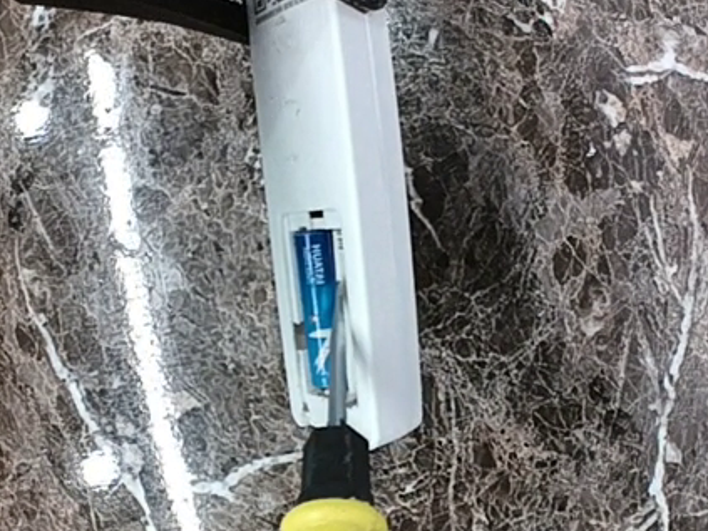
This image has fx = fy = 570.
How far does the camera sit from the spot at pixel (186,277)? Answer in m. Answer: Depth: 0.227 m.
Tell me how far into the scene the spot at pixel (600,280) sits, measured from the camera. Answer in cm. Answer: Looks like 22.6 cm.
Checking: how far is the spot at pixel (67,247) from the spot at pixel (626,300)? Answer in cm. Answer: Estimated: 24.1 cm.
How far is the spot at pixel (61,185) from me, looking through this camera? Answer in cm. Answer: That's 22.8 cm.
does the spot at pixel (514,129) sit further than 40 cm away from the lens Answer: nope
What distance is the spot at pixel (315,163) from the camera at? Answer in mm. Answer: Approximately 137 mm.
